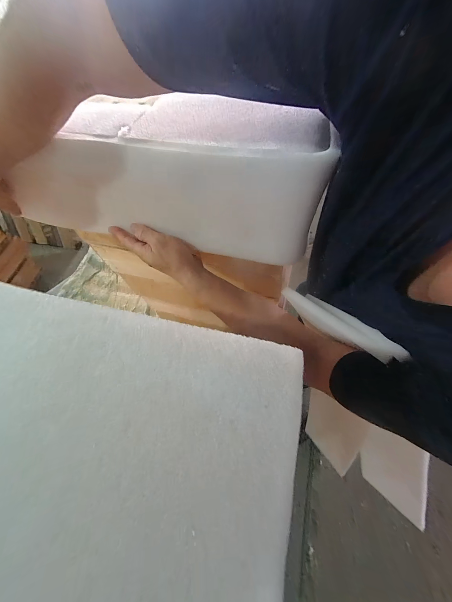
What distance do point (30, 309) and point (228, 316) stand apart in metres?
0.219

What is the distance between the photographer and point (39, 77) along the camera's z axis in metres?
0.200

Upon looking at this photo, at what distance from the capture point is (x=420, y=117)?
7.07 inches

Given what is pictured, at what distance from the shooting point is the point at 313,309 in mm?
287

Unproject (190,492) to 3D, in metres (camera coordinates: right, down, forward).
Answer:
(-0.035, 0.191, 0.223)

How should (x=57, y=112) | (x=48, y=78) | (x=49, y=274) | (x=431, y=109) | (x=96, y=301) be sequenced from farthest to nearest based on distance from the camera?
(x=49, y=274)
(x=96, y=301)
(x=57, y=112)
(x=48, y=78)
(x=431, y=109)

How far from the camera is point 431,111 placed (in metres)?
0.175

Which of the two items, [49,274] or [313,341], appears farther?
[49,274]

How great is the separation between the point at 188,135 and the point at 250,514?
1.250 ft

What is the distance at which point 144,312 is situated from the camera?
44.93 inches

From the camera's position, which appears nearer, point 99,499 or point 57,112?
point 99,499

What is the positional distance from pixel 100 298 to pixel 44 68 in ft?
3.763

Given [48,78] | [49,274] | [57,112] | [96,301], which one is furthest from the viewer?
[49,274]

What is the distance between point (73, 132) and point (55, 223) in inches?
7.58

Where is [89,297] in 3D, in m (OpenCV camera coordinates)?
(-0.727, -0.021, 1.194)

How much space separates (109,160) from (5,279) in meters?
1.898

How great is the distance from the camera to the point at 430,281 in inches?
6.95

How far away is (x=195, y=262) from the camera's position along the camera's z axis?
0.332 meters

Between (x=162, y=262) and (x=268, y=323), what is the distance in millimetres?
171

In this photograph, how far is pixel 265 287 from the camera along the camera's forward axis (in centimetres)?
52.5

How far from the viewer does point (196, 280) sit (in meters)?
0.322

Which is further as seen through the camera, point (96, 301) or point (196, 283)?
point (96, 301)

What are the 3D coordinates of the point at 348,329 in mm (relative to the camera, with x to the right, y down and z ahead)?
(139, 32, 253)
